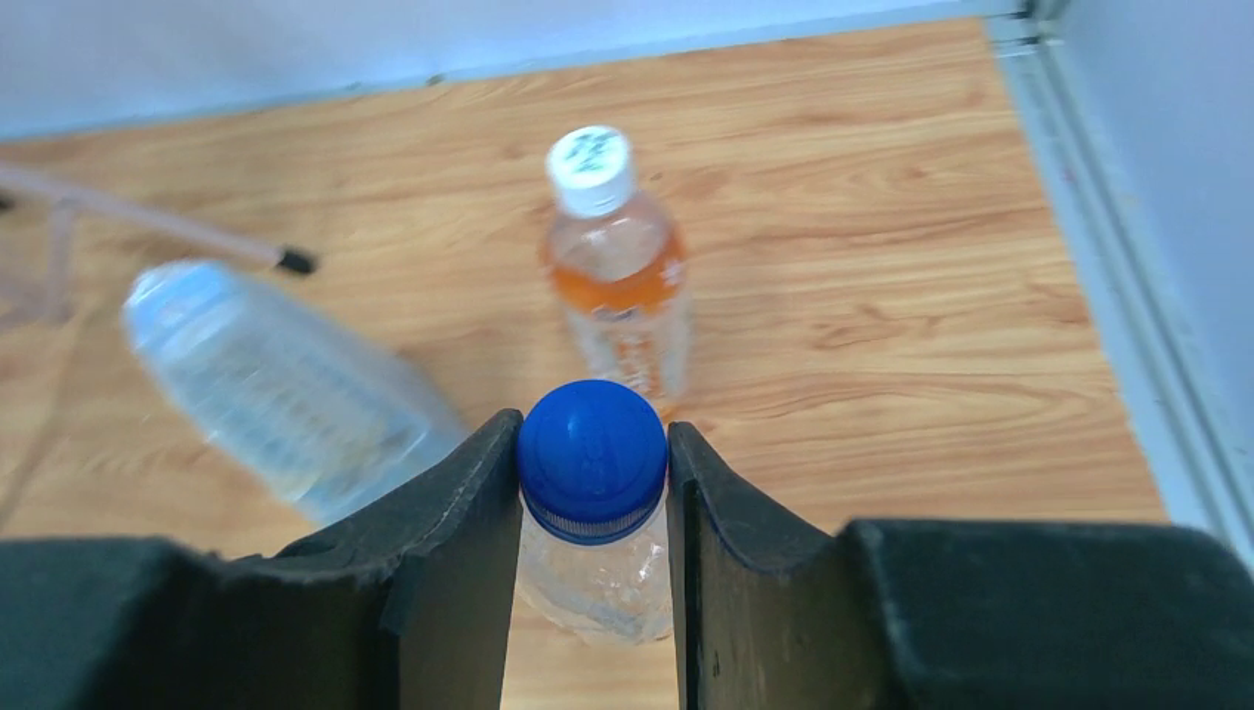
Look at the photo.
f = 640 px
If this scene were split into depth-ordered layers for compositing, would the layer for the orange bottle at <623, 298> sit below the layer for the blue cap at <592, 459>? -> yes
If the blue cap at <592, 459> and the white cap at <590, 163> swapped places, would the blue cap at <592, 459> end up closer to the camera than it is now? -> no
